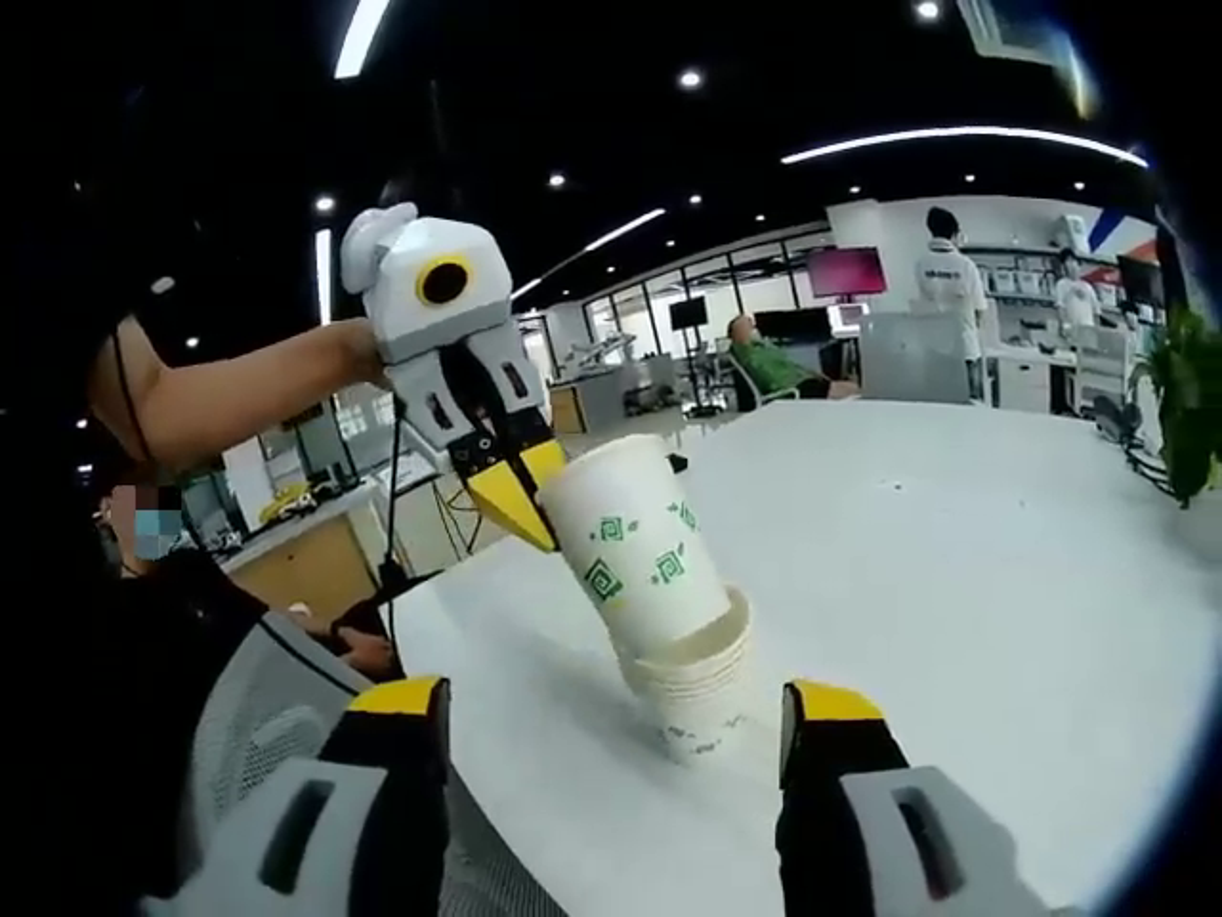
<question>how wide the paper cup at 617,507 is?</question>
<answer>5.9 cm</answer>
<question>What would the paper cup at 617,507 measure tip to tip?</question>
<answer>It's 8.8 cm long.</answer>
